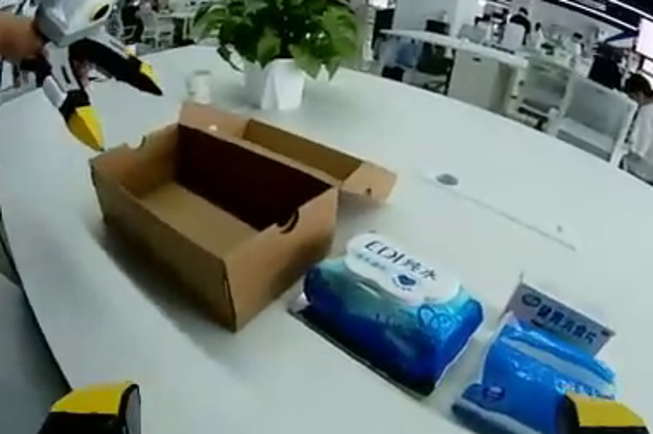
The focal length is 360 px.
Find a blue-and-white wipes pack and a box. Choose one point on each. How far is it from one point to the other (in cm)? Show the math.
Blue-and-white wipes pack: pixel (390, 306), depth ≈ 28.2 cm
Box: pixel (225, 196), depth ≈ 46.7 cm
Offset across the image ≈ 22.4 cm
Depth offset = 46.7 - 28.2 = 18.5 cm
Distance = √(offset across the image² + depth offset²) = √(22.4² + 18.5²) = 29.1 cm
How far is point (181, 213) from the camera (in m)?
0.443
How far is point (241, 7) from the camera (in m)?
0.659
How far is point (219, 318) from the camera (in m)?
0.314
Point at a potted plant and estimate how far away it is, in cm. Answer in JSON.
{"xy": [287, 33], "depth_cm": 68.0}
